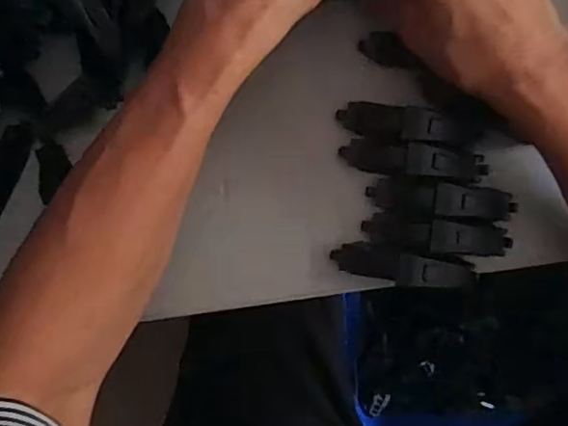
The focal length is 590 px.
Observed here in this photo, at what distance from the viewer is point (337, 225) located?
344 millimetres

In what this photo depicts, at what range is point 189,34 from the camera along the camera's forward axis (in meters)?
0.273

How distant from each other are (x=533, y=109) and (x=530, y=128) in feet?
0.035

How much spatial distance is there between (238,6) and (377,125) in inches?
4.24

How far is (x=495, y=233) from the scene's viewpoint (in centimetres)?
32.6

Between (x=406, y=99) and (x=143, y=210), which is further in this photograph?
(x=406, y=99)

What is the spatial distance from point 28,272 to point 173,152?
8.5 centimetres

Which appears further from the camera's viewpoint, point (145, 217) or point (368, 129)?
point (368, 129)

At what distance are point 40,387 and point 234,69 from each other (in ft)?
0.552

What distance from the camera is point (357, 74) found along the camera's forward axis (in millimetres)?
341

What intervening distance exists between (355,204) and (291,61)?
9.1 centimetres

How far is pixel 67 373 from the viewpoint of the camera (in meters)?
0.281

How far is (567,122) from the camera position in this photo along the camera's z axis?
0.868ft

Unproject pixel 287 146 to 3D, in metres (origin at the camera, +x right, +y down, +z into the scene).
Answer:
(0.002, -0.039, 0.348)

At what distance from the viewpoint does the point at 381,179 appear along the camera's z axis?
1.104 feet

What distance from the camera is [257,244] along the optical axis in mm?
352

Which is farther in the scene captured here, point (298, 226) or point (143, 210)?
point (298, 226)

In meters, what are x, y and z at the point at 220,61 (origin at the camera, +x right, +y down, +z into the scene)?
(-0.029, -0.068, 0.268)

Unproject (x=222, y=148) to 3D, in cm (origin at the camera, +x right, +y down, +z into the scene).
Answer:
(-3.6, -3.8, 35.1)

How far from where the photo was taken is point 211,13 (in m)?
0.270

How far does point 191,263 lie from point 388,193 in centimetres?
12.2
